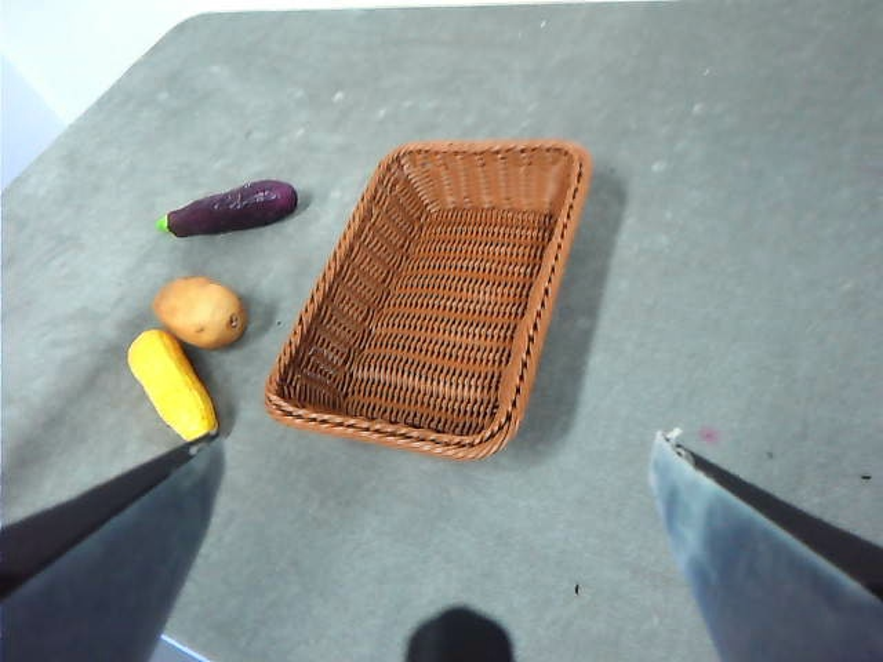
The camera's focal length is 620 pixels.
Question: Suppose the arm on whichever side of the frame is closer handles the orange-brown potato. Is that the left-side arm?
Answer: yes

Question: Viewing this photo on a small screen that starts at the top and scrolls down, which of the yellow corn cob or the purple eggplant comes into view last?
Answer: the yellow corn cob

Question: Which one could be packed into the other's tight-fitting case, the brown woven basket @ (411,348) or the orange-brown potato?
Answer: the orange-brown potato

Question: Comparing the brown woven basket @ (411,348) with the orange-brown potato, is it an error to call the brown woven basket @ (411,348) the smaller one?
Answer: yes

